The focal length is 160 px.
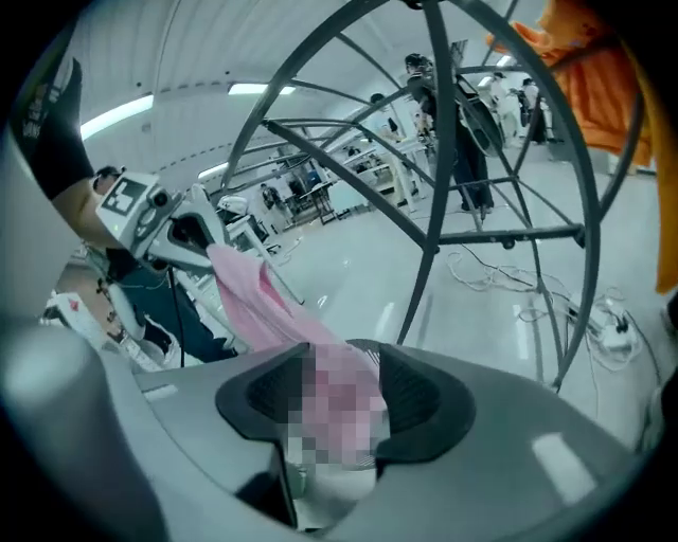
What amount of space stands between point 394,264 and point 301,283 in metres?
0.920

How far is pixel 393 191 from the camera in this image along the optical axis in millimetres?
3220

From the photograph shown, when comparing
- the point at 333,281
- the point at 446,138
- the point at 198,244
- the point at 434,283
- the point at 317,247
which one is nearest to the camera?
the point at 446,138

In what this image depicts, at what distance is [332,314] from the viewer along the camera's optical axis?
100.8 cm

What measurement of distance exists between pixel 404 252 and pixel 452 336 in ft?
2.552

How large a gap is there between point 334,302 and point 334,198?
2.240 metres

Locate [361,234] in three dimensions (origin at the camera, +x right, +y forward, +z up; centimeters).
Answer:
(25.3, 194.3, 41.7)

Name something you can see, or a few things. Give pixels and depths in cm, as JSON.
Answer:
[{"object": "pink garment", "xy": [254, 296], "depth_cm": 14.1}]

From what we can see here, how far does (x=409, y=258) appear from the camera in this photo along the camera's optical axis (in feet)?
3.708

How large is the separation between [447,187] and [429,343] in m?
0.645

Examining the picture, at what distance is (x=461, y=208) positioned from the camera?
4.462 feet

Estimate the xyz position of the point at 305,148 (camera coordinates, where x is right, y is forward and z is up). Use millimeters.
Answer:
(-61, 234, 206)

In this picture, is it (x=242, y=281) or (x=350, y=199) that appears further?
(x=350, y=199)

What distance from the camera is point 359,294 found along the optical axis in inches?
41.62

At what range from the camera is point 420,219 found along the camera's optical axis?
1.573m

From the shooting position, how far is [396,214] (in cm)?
24.0

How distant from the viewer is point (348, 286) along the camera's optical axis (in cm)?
119.1

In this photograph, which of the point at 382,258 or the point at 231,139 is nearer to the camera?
the point at 382,258
